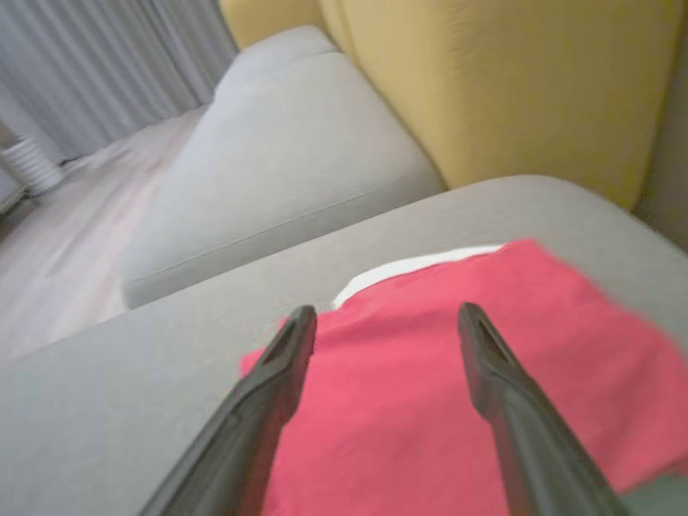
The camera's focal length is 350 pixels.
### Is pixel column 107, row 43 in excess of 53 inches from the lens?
yes

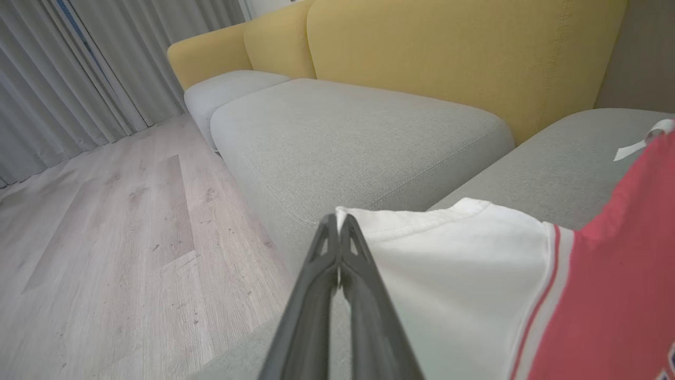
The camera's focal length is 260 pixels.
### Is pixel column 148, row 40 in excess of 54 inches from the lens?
yes

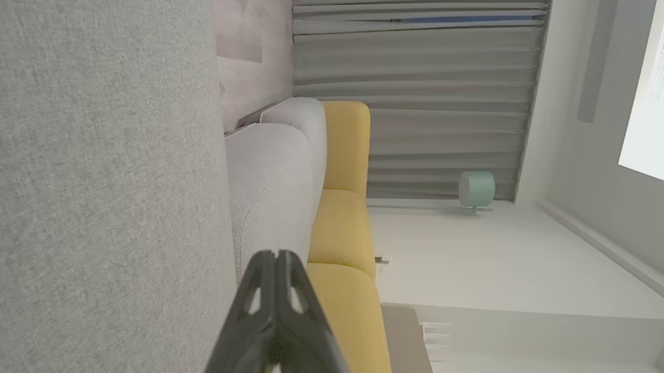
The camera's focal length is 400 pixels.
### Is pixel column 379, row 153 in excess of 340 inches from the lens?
no

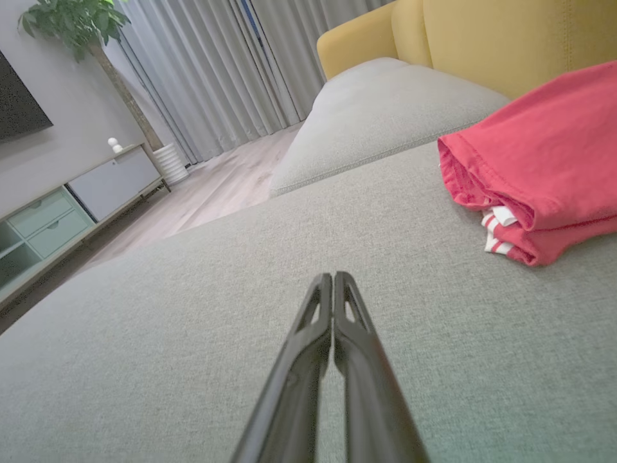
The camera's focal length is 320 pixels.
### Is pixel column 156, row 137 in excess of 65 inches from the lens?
yes

